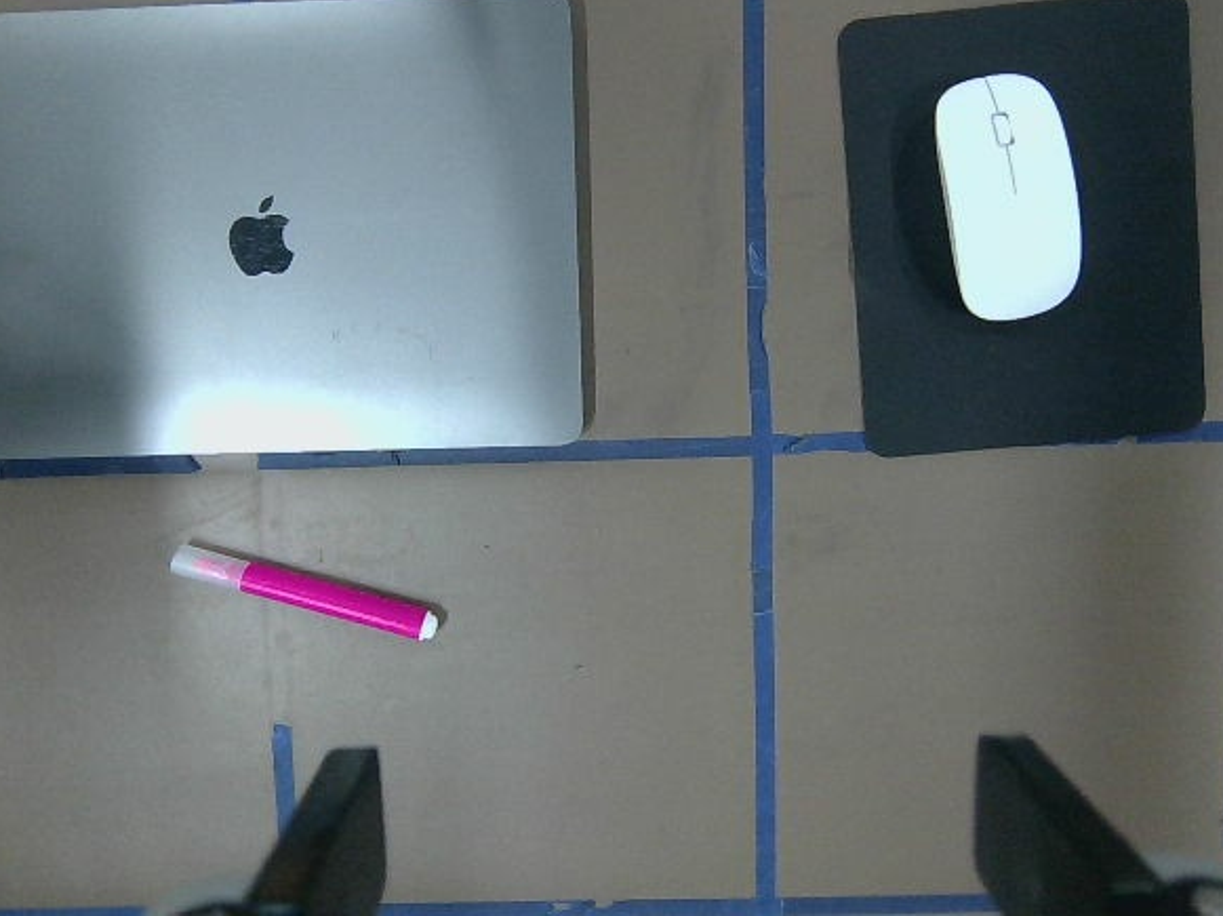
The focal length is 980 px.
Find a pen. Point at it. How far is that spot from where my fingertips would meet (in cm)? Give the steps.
Where the fingertips would meet: pixel (672, 763), depth ≈ 16.0 cm
Pen: pixel (266, 580), depth ≈ 48.7 cm
Ahead = object depth − fingertip depth = 48.7 − 16.0 = 32.7 cm
Right of the fingertips ≈ -17.8 cm
Down from the fingertips ≈ 2.7 cm
Total distance = √(ahead² + right² + down²) = √(32.7² + (-17.8)² + 2.7²) = 37.3 cm
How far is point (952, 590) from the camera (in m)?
0.488
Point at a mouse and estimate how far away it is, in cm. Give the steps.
Position in the image: (1005, 156)
Edges: (991, 74), (1029, 317)
Apparent span = √((1029 − 991)² + (317 − 74)²) = 246 px
Actual span ≈ 11.3 cm
Depth = focal length × actual span ÷ apparent span = 980 × 11.3 ÷ 246 = 45.0 cm
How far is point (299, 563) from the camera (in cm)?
49.4
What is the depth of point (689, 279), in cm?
47.5
